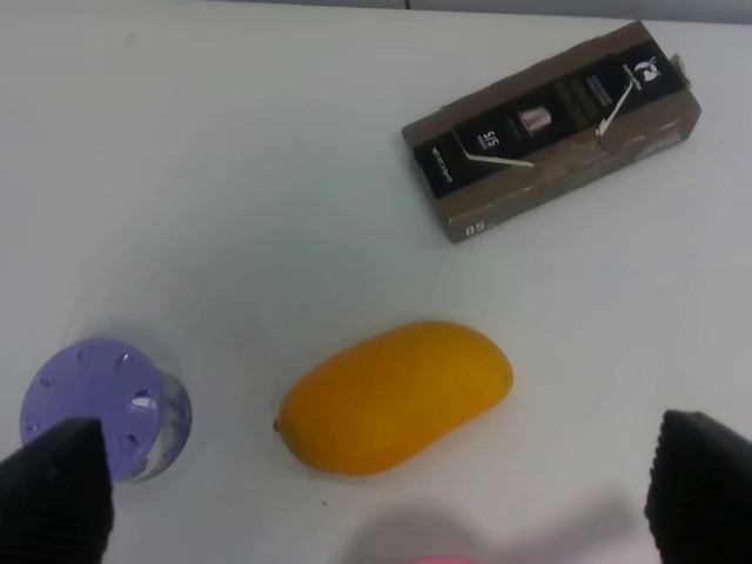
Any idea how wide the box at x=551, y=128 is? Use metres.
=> Close to 0.07 metres.
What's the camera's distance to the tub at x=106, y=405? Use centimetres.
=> Around 36 centimetres.
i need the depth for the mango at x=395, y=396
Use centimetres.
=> Around 34 centimetres.
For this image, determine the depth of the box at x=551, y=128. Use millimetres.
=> Roughly 381 millimetres.
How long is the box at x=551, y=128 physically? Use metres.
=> Looks like 0.15 metres.
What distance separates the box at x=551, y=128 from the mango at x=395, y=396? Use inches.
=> Roughly 7 inches in a straight line.
